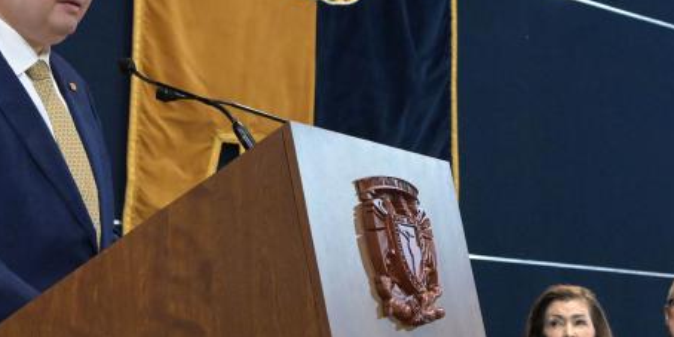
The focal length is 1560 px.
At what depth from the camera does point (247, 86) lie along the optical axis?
174 inches

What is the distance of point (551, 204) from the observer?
18.0 ft

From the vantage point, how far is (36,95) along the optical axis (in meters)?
2.25

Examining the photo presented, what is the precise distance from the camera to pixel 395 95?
4.86 meters

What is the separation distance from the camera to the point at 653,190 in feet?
19.5

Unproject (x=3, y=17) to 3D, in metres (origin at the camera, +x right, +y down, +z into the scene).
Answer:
(-0.47, -0.21, 2.26)

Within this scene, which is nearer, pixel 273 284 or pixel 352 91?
pixel 273 284

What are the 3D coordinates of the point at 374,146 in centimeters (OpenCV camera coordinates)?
(5, -3, 197)

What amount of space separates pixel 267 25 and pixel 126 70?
7.16 feet

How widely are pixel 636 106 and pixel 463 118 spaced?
105 centimetres

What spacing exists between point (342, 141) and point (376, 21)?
2.98 metres

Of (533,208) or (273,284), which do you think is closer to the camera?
(273,284)

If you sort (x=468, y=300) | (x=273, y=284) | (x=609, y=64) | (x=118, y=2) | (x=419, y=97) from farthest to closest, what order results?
1. (x=609, y=64)
2. (x=419, y=97)
3. (x=118, y=2)
4. (x=468, y=300)
5. (x=273, y=284)

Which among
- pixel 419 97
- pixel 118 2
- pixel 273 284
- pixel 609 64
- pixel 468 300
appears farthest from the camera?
pixel 609 64

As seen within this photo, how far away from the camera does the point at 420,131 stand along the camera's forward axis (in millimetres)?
4912

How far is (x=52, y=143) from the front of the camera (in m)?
2.18

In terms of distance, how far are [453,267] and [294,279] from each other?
37 cm

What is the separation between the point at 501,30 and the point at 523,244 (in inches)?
29.2

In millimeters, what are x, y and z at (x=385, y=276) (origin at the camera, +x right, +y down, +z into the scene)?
(58, 131, 1889)

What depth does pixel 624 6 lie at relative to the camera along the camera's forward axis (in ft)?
19.4

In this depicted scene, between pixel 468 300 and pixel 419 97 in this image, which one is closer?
pixel 468 300

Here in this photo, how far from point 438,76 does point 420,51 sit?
0.35 feet

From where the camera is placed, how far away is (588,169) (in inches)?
223
